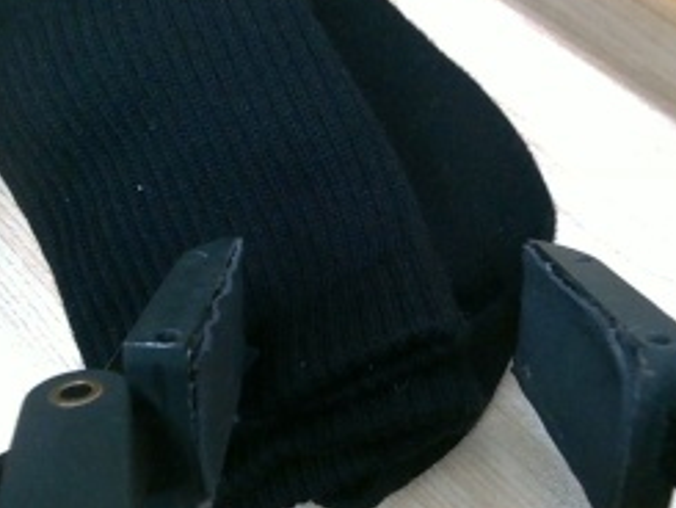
* **nearer item, the spot at column 660, row 197 vs the spot at column 346, row 81:** the spot at column 346, row 81
* **depth of the spot at column 533, row 252:** 9.2 cm
* **depth order the spot at column 59, row 423 vs the spot at column 495, row 415 - farther:** the spot at column 495, row 415
